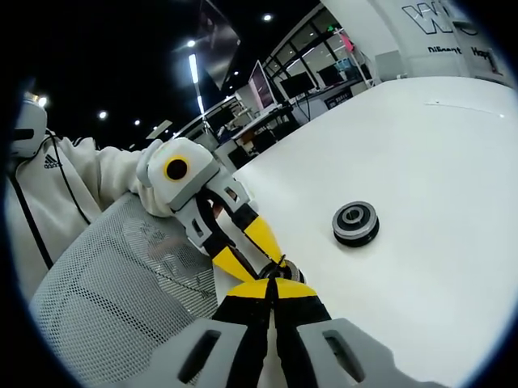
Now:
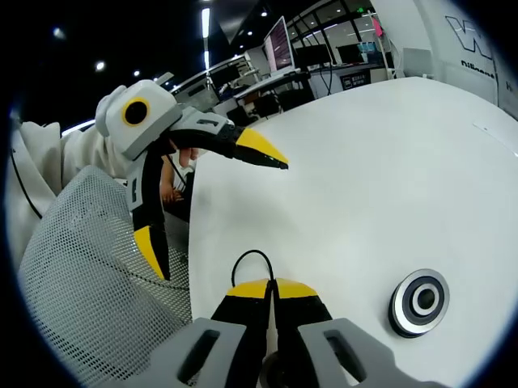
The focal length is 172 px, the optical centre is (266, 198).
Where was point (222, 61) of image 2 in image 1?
[216, 104]
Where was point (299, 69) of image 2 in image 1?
[281, 105]
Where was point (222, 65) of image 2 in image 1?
[216, 107]
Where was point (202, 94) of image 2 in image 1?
[202, 139]
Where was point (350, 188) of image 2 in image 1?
[314, 180]
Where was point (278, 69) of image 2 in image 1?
[264, 107]
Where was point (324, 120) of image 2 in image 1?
[302, 143]
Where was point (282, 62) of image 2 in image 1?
[266, 100]
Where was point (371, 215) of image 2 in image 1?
[327, 190]
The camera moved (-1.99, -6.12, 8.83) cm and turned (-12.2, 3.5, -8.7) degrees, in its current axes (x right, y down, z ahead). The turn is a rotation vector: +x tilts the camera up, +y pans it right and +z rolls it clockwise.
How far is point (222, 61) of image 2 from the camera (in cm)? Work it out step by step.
Match in image 1: (216, 104)
Lens distortion: too large to triangulate
Estimated depth ~ 357.6 cm
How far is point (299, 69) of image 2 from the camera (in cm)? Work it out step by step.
Match in image 1: (281, 105)
Lens distortion: too large to triangulate
Estimated depth ~ 49.7 cm
